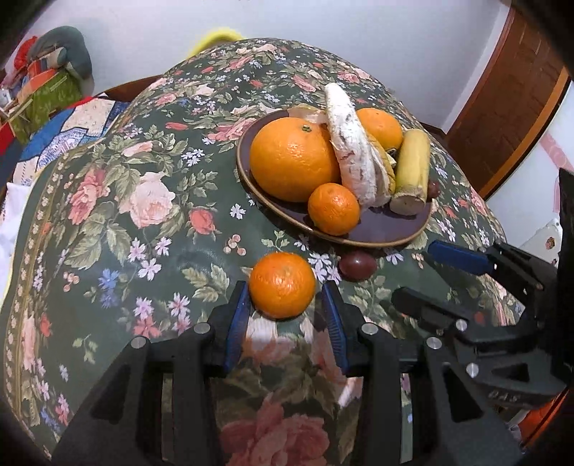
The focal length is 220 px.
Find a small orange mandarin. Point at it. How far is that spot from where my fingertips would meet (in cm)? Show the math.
Where the fingertips would meet: pixel (287, 288), depth ≈ 13.1 cm
Small orange mandarin: pixel (282, 280), depth ≈ 10.8 cm
Forward = object depth - fingertip depth = 10.8 - 13.1 = -2.3 cm
Right of the fingertips ≈ -0.3 cm
Down from the fingertips ≈ -1.0 cm
Total distance = √(forward² + right² + down²) = √((-2.3)² + (-0.3)² + (-1.0)²) = 2.5 cm
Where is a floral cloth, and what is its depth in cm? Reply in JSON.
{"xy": [142, 228], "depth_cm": 12.7}
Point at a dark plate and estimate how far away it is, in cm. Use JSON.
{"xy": [379, 228], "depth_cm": 16.4}
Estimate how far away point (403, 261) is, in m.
0.16
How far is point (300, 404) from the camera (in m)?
0.09
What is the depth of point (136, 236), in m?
0.12
